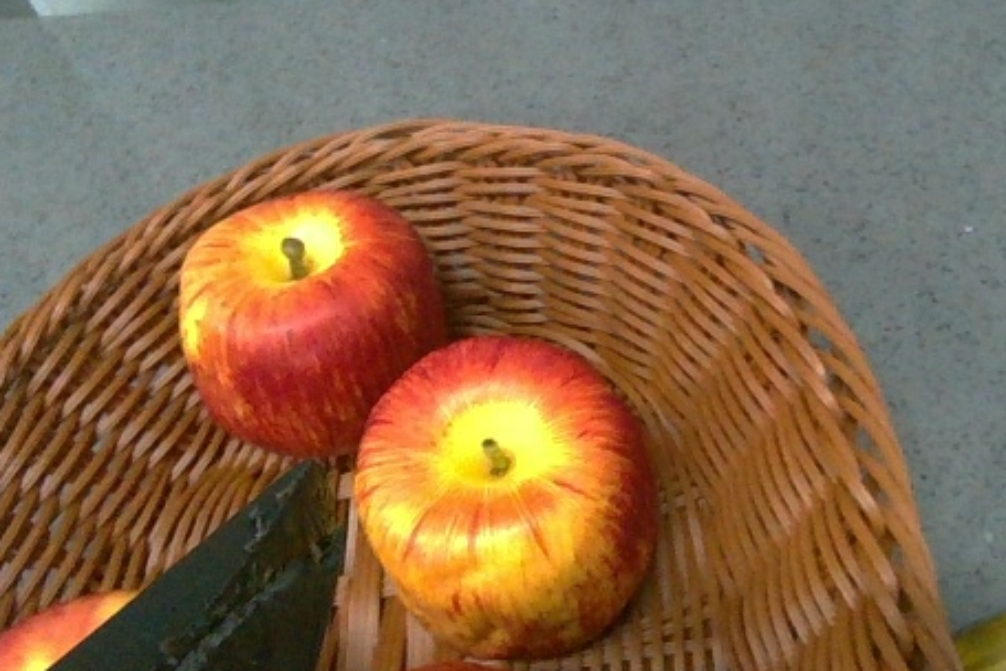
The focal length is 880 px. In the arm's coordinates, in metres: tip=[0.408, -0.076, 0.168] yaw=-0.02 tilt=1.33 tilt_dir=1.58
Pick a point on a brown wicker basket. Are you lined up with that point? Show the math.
Brown wicker basket: pixel (777, 663)
Where the gripper would land if it went straight down: below the picture
Offset right in the picture ≈ 0.022 m
Offset up in the picture ≈ 0.023 m
Picture right, in the arm's axes = (cos(yaw), sin(yaw)) = (cos(-0.02), sin(-0.02)) = (1.000, -0.020)
Picture up, in the arm's axes = (-sin(yaw), cos(yaw)) = (0.020, 1.000)
Move = offset right · picture right + offset up · picture up = 0.022 · (1.000, -0.020) + 0.023 · (0.020, 1.000) = (0.022, 0.023) m
Target = tip + move = (0.408, -0.076) + (0.022, 0.023) = (0.430, -0.053) m
Distance to move = √(0.022² + 0.023²) = 0.032 m
Lined up (within 0.02 m)? 0.032 ≥ 0.02, so no
